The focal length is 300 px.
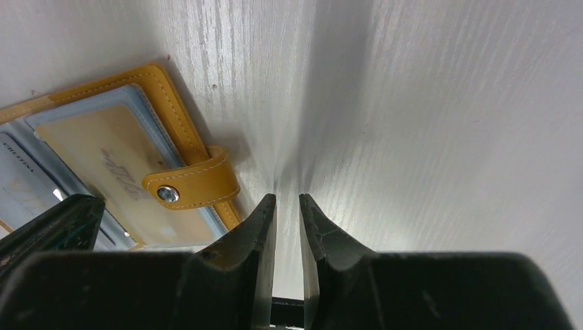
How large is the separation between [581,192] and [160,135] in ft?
0.64

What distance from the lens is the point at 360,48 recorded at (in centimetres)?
10.9

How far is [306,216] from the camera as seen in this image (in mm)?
108

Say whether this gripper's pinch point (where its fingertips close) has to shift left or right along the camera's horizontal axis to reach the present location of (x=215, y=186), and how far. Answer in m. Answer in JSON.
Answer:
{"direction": "left", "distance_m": 0.031}

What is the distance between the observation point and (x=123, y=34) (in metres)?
0.11

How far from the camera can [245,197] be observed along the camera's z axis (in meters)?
0.16

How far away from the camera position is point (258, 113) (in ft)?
0.42

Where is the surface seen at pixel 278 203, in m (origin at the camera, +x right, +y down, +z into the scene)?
(-0.006, 0.020, 0.159)

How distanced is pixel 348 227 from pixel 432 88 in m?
0.09

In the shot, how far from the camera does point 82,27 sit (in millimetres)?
114

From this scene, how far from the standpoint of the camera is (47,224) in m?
0.14

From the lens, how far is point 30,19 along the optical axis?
114 mm

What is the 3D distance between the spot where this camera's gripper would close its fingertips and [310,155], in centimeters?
2.7

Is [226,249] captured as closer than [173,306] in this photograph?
No

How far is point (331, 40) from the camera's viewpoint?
109 mm

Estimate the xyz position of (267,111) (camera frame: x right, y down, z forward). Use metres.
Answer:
(-0.010, -0.024, 0.128)

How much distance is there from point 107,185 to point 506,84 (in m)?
0.19

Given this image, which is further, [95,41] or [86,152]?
[86,152]

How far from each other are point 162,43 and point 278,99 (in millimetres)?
50

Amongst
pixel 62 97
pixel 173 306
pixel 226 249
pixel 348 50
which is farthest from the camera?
pixel 62 97

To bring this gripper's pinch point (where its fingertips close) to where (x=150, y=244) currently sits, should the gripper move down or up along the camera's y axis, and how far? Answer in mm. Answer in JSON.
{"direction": "down", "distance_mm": 31}

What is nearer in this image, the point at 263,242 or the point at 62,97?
the point at 263,242

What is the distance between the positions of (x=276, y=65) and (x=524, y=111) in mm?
101

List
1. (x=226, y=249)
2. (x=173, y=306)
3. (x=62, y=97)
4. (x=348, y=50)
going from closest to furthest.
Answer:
(x=173, y=306), (x=226, y=249), (x=348, y=50), (x=62, y=97)

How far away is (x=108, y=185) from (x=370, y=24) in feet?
0.48

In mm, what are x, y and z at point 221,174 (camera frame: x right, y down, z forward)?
(-30, 4, 129)

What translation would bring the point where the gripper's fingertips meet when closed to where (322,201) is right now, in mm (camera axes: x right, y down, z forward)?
(19, 2, 7)
